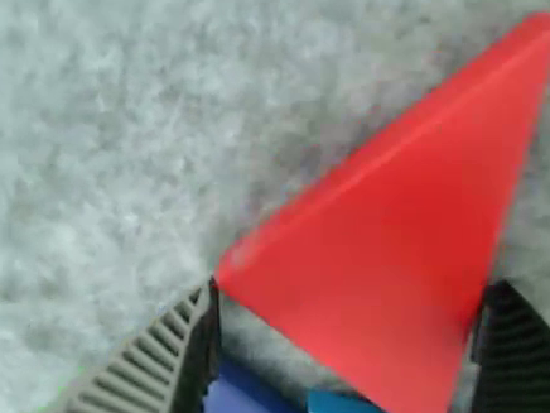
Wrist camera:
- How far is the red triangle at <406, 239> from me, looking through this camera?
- Approximately 10.1cm
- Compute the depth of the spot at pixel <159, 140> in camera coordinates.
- Approximately 10.0cm
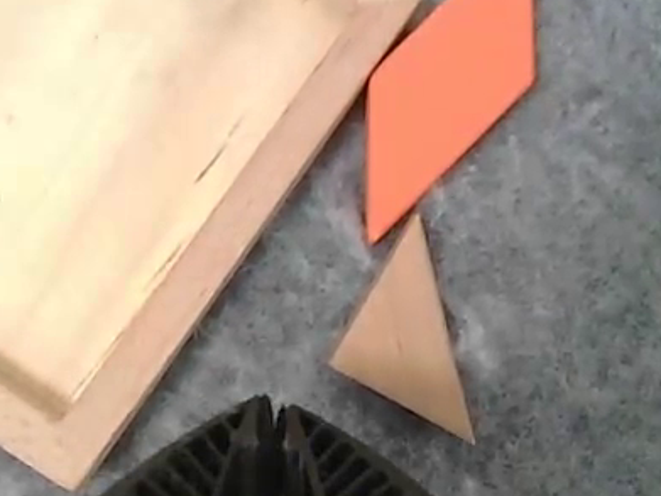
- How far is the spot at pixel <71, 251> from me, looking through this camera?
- Approximately 15.3cm
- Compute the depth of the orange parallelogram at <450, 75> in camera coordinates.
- Approximately 15.9cm
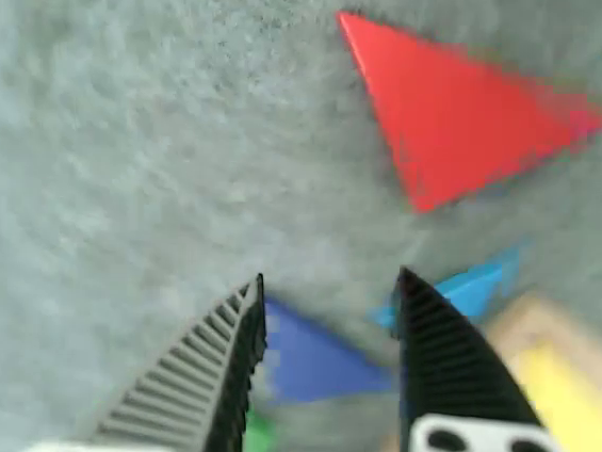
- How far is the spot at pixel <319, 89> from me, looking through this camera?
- Approximately 15.8cm
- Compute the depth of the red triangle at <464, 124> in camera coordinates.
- Approximately 15.8cm
